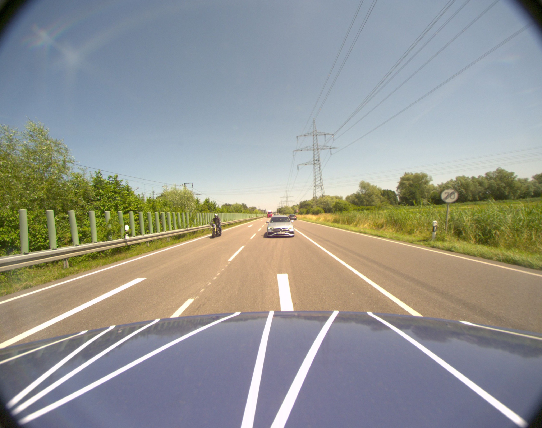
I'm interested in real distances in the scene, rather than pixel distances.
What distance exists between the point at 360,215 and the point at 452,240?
11268 mm

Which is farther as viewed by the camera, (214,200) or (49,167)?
(214,200)

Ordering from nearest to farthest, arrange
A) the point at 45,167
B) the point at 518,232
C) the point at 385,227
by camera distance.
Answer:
the point at 518,232
the point at 45,167
the point at 385,227

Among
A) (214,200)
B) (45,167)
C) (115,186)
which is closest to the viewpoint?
(45,167)

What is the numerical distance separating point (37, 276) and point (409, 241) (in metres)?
14.4

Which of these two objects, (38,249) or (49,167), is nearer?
(38,249)

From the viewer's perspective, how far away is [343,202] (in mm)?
46430

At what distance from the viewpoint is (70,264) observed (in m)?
6.47

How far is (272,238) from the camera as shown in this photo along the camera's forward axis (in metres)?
12.8

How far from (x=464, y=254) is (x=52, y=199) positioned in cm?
1676

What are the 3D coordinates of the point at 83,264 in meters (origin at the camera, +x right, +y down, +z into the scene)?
(-6.86, 1.75, 6.93)

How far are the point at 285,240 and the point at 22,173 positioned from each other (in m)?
12.5

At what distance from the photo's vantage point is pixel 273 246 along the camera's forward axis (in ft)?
32.0

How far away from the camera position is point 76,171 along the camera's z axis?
896cm

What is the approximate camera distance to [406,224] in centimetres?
1237

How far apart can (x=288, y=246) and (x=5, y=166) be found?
11.7 meters

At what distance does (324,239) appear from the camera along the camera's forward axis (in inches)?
466

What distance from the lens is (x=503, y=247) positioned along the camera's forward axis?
290 inches

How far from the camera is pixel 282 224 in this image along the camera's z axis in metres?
13.5

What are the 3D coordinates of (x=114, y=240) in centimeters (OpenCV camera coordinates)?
(-682, 106, 824)

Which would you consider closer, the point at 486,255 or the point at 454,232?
the point at 486,255

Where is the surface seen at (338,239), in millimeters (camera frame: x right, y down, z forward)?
(4026, 1418, 11464)

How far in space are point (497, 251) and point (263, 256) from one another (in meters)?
8.55
